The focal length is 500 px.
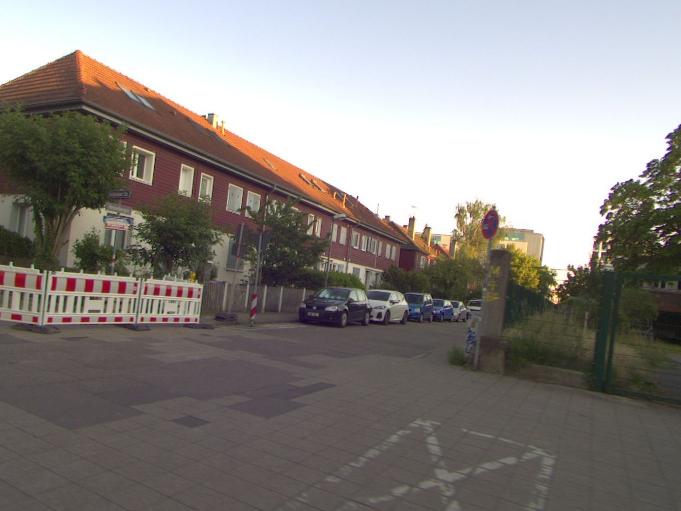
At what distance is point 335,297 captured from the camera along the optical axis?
19255 millimetres

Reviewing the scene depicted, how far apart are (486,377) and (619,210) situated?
3002 centimetres

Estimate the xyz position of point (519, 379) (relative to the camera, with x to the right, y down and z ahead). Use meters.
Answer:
(3.43, 2.32, 10.02)

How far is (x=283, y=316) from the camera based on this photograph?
1934cm

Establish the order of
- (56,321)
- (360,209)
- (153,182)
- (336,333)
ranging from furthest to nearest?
(360,209)
(153,182)
(336,333)
(56,321)

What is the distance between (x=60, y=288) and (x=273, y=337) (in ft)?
17.9

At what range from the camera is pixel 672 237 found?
112 ft

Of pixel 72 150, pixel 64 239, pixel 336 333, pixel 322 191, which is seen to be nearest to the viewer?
pixel 72 150

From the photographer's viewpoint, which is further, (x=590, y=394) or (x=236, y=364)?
(x=590, y=394)

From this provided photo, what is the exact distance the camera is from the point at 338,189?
4330 cm

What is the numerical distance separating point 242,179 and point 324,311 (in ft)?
29.8

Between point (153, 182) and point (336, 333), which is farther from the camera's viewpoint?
point (153, 182)

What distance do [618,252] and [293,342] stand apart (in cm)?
3315

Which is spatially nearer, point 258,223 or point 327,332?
point 327,332

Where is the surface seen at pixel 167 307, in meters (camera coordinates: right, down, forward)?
(-5.00, 1.43, 13.91)

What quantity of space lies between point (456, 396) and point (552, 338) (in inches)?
153

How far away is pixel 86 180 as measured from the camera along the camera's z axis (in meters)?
13.4

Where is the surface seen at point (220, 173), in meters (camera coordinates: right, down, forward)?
(-5.44, -3.55, 22.36)

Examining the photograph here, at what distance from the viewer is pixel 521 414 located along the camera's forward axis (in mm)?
6999

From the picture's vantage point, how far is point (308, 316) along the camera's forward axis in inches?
717

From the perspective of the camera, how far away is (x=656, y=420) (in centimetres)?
777

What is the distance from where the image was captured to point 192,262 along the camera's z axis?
1712 centimetres

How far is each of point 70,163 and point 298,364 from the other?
8591mm
